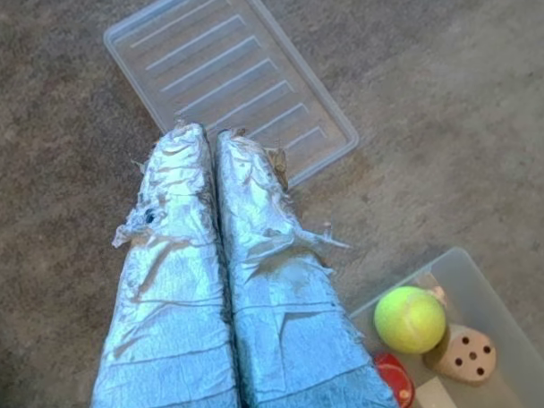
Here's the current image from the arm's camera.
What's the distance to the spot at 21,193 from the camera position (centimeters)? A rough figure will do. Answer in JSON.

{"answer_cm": 61}

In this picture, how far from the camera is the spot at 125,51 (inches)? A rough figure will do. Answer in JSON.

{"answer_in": 26}

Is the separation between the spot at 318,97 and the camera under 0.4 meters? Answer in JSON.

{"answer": false}

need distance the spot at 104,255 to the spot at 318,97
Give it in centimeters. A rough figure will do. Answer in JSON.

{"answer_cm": 31}

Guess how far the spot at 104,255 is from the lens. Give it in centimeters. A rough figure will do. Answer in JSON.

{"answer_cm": 62}

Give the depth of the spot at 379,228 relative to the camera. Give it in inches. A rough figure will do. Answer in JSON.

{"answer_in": 26}

